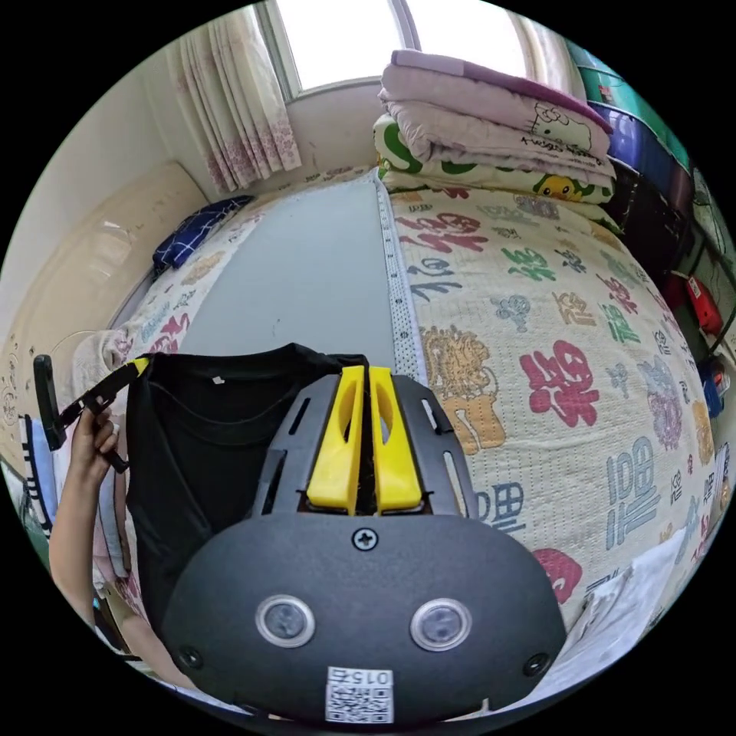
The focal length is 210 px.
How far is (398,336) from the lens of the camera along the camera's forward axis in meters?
0.304

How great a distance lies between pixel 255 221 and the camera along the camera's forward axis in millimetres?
723

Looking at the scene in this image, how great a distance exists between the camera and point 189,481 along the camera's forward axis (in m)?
0.241

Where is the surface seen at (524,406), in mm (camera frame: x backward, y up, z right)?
(-235, -44, 200)

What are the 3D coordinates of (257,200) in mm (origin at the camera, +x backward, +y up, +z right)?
(-1025, 1116, -729)

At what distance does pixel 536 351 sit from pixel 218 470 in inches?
19.53

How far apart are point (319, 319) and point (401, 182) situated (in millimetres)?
652

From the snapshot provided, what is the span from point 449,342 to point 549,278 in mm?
289

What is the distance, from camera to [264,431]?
0.266 meters

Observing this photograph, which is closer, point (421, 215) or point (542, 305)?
point (542, 305)

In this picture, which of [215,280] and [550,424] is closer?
[550,424]

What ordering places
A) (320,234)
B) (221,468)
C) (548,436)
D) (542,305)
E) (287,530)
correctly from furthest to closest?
(320,234) → (542,305) → (221,468) → (548,436) → (287,530)

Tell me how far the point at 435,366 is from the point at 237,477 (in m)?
0.311

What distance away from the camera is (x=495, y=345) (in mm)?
279

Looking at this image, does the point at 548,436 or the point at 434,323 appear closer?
the point at 548,436

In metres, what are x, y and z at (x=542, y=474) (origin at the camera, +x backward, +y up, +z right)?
(-0.194, -0.123, 0.210)

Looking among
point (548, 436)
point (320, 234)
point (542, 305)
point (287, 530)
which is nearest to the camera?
point (287, 530)

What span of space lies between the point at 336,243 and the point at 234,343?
0.320 m

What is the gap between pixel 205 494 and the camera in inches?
9.16

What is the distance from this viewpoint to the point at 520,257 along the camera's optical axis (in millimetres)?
358

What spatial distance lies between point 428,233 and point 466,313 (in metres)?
0.268

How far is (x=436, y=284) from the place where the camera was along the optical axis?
35.0 cm

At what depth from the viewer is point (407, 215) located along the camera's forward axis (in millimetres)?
507
